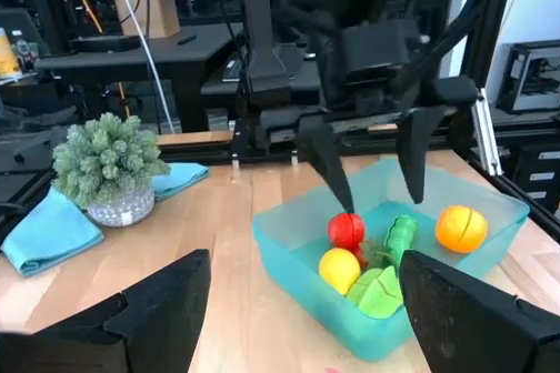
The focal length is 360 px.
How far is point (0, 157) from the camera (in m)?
2.82
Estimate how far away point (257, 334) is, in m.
0.34
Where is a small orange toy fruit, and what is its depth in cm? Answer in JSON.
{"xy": [462, 225], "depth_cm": 40.2}
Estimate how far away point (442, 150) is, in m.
0.67
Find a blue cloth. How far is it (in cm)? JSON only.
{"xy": [55, 233], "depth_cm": 47.8}
